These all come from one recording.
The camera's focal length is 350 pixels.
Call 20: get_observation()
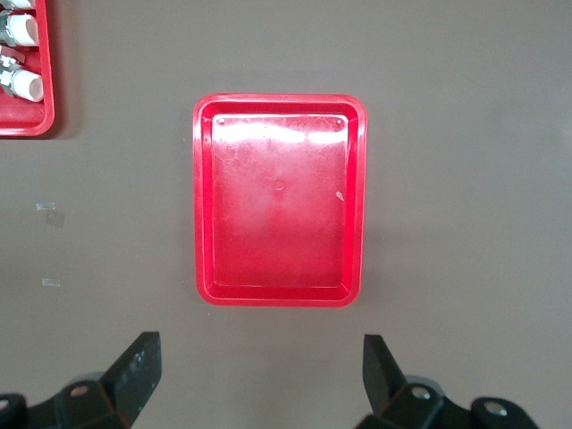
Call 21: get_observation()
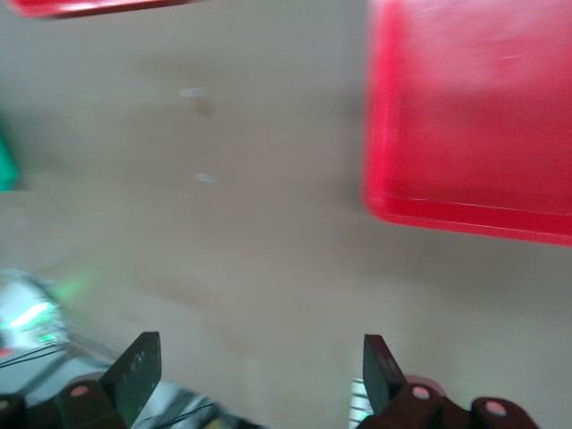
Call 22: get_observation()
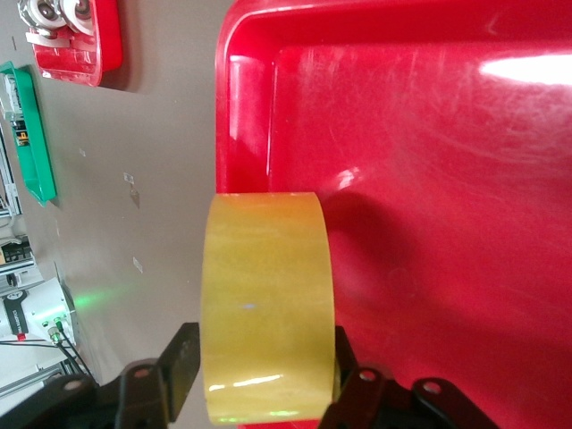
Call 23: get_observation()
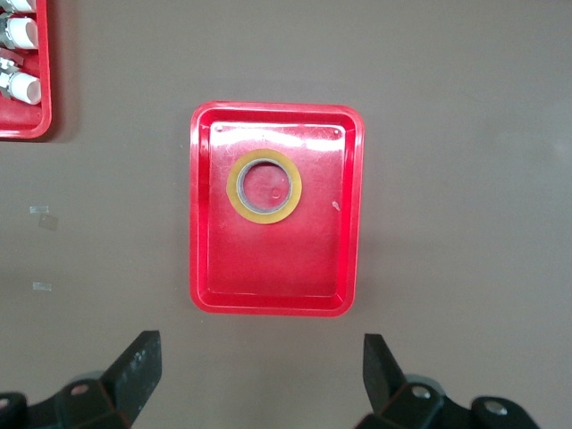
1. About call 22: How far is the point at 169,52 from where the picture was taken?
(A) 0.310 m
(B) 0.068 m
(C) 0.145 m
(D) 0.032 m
A
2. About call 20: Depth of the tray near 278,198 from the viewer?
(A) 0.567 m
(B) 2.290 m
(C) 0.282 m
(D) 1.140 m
A
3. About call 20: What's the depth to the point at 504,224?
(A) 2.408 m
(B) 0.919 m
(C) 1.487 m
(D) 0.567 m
D
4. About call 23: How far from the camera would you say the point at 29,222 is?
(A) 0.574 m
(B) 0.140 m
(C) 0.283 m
A
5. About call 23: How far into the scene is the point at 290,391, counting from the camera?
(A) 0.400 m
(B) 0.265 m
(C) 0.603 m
C
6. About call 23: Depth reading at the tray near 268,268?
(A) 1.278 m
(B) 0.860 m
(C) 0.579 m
C
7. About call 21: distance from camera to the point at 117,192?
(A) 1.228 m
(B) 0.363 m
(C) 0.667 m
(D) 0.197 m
C
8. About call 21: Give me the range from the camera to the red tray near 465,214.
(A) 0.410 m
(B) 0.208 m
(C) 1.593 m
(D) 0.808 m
A
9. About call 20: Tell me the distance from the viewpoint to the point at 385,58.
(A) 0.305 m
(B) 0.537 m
B
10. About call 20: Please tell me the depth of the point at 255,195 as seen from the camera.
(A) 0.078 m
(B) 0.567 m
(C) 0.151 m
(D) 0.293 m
B
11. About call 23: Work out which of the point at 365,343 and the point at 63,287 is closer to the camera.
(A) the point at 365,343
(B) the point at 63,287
A
